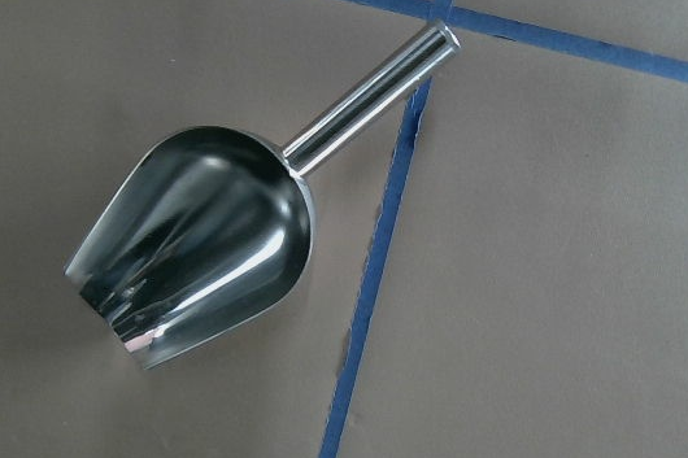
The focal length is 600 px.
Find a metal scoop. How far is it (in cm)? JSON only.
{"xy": [197, 249], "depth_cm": 30.4}
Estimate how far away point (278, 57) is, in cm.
32.2
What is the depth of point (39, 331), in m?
0.347
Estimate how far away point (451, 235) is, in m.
0.329
